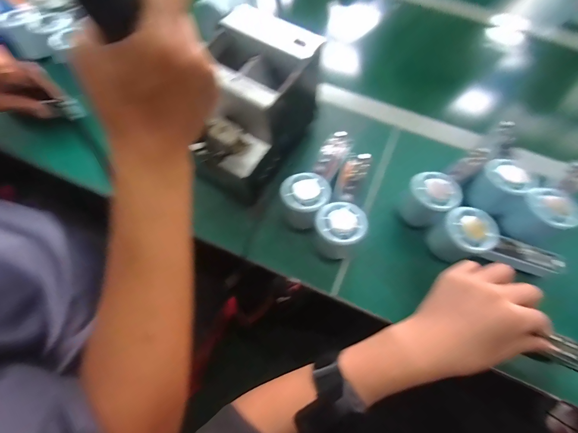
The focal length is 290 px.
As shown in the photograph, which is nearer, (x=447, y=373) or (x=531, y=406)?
(x=447, y=373)

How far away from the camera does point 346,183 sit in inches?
15.82

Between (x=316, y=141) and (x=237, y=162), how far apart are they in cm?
16.3

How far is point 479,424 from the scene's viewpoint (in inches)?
17.12

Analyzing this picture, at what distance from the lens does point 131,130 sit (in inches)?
8.28

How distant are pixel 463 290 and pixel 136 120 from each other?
12.90 inches

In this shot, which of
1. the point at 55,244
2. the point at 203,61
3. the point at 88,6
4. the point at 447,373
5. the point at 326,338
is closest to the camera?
the point at 88,6

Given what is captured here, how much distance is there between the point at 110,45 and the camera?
191mm

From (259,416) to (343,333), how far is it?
0.842 ft

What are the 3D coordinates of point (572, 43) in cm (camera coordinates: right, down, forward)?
(70.3, -42.8, 72.6)

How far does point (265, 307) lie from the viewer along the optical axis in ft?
1.893

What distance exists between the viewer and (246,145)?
0.366 m

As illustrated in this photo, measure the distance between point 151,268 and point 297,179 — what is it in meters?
0.207

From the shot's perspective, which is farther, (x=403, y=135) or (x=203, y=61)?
(x=403, y=135)

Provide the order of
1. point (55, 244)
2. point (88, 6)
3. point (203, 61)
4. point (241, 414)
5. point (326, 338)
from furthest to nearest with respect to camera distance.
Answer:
point (326, 338)
point (55, 244)
point (241, 414)
point (203, 61)
point (88, 6)

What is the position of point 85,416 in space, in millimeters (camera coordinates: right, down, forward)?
(-148, 145, 213)

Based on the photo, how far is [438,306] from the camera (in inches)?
11.76

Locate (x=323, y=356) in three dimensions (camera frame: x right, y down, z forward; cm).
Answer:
(6.4, 25.7, 53.9)

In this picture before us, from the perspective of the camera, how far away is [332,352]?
1.763 ft

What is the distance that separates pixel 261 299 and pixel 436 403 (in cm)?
33.8

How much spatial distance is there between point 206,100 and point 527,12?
1.117m

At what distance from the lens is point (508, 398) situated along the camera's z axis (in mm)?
415

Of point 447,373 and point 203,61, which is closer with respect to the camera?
point 203,61
